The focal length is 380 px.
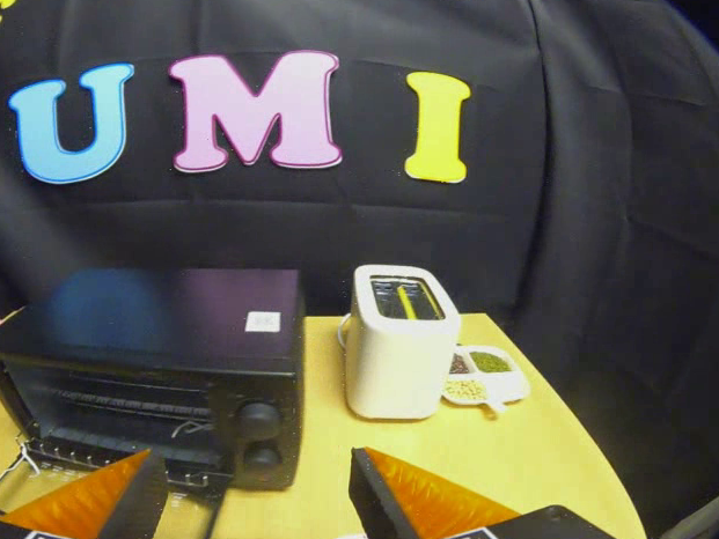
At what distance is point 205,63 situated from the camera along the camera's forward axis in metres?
0.638

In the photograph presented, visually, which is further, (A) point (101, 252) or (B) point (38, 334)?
(A) point (101, 252)

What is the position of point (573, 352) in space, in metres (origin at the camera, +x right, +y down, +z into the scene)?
(0.657, 0.249, 0.975)

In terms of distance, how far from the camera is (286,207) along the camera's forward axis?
790 millimetres

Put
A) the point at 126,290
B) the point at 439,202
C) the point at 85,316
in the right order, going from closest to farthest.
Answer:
the point at 85,316 → the point at 126,290 → the point at 439,202

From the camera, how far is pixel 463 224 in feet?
3.011

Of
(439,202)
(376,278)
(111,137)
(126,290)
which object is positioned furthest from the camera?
(439,202)

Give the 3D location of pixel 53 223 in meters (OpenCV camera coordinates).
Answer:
(-0.676, -0.142, 0.651)

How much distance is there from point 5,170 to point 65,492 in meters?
0.929

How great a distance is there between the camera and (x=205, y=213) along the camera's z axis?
74.9 cm

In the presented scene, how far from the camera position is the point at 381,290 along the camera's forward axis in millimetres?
497

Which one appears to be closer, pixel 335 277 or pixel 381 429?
pixel 381 429

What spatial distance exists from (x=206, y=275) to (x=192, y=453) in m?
0.237

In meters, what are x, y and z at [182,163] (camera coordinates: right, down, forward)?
(-0.353, -0.264, 0.703)

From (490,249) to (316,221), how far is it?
1.534ft

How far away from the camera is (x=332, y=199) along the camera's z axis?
31.96 inches

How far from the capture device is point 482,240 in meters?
0.948

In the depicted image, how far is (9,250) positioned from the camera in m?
0.613

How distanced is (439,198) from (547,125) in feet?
1.462

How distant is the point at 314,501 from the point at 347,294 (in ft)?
2.021

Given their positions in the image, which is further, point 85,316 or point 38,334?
point 85,316

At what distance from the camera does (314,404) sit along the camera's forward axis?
462 mm

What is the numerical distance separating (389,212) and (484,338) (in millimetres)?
375
